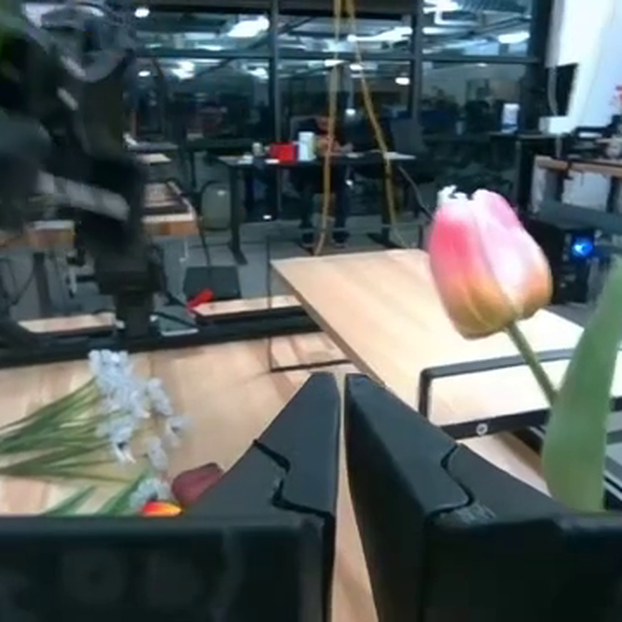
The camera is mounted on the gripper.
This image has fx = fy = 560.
what is distance of the yellow-orange tulip at (493, 273) to the camera
(Unit: meters) Number only. -> 0.181
How far does the yellow-orange tulip at (493, 273) extend at its longest? (Unit: meters) Number only. -> 0.051
I'm about to grab the yellow-orange tulip at (493, 273). How wide is it? (Unit: meters) Number only. -> 0.034
